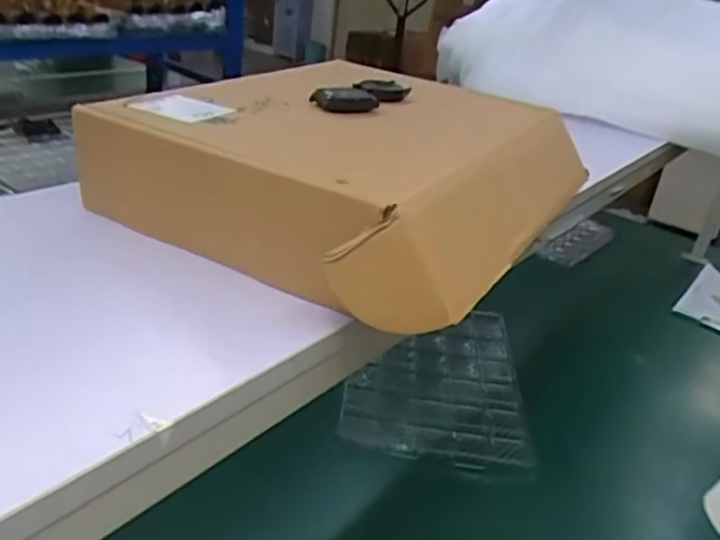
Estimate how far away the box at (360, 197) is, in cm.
53.1
